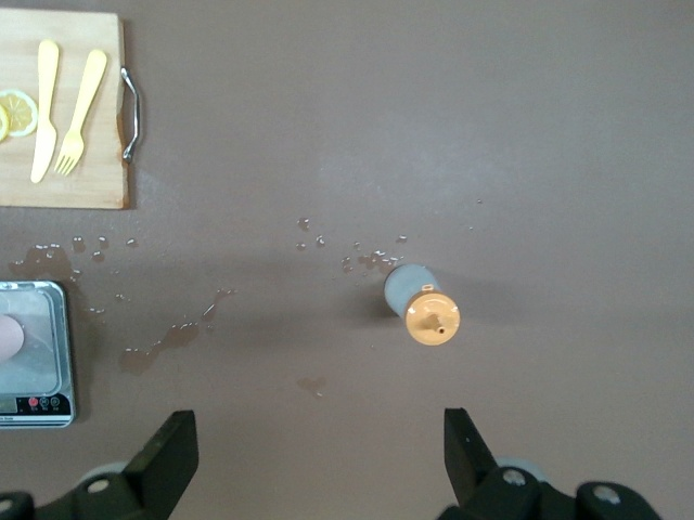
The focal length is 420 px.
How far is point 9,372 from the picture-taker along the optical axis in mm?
550

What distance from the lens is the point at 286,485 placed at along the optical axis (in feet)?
1.992

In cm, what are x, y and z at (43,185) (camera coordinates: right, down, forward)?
(-39.6, -9.8, 53.8)

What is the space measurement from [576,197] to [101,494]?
599 millimetres

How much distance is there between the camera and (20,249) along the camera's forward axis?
1.860ft

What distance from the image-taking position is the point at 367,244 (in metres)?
0.564

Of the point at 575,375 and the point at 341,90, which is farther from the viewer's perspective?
the point at 575,375

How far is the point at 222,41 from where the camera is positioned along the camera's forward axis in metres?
0.533

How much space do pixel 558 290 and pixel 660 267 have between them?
14.2 cm

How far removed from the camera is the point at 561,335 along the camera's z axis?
0.578 metres

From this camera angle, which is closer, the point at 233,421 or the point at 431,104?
the point at 431,104

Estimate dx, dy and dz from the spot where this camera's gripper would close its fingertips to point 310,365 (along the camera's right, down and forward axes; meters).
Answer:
(-0.043, 0.085, 0.421)

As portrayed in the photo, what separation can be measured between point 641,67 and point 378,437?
0.606m

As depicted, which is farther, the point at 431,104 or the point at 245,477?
the point at 245,477

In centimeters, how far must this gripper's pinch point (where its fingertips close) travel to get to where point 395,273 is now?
40.1

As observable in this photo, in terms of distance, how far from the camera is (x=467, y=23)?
20.87 inches

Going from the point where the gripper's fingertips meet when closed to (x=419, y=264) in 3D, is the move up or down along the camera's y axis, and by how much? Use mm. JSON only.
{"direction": "up", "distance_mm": 55}

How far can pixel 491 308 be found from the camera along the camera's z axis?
1.884ft

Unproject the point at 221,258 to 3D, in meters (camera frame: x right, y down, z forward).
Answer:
(-0.173, -0.005, 0.567)

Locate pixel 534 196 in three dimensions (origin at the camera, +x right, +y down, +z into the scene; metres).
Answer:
(0.245, -0.087, 0.556)

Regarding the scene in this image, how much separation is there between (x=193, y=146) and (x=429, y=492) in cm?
58.8

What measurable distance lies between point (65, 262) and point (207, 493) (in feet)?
1.265

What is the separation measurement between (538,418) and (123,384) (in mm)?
591

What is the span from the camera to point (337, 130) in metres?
0.546

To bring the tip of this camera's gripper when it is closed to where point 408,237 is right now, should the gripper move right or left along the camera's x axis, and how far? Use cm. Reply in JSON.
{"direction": "right", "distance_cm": 8.9}
